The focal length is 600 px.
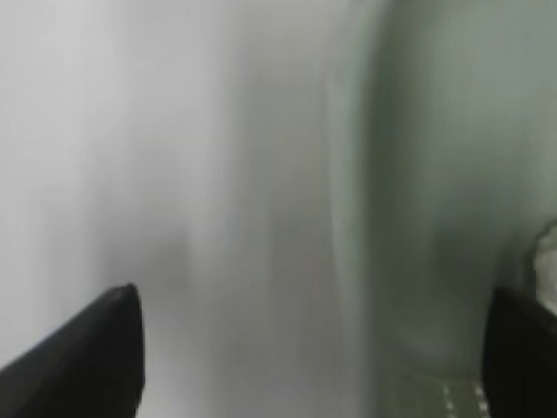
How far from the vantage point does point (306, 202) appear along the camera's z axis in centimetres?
18.9

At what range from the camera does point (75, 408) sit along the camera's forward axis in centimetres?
9.3

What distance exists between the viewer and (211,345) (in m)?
0.204

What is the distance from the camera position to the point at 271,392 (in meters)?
0.208

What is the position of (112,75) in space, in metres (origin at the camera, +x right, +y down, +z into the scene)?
(-0.049, -0.040, 0.180)

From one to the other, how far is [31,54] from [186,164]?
0.055 m

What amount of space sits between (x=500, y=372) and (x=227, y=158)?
0.343 ft

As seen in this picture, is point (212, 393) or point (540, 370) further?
point (212, 393)

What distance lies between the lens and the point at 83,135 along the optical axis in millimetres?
186

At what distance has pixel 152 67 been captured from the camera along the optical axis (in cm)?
17.9

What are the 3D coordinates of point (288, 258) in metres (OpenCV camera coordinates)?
(0.003, 0.016, 0.195)

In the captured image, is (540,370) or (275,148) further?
(275,148)

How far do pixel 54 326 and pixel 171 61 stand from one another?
0.094 m

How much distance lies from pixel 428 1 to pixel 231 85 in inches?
2.42

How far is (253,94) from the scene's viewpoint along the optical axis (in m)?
0.180

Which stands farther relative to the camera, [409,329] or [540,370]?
[409,329]

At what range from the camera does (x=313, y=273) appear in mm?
196

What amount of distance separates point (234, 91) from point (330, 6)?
3.8 cm

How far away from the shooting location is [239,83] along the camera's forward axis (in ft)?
0.589

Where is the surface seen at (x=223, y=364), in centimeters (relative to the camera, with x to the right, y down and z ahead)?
(-1.8, 5.1, 20.6)

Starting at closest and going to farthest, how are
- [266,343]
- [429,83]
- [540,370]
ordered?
1. [540,370]
2. [429,83]
3. [266,343]

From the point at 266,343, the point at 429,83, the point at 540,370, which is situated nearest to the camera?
the point at 540,370

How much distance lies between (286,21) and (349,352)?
10.8cm
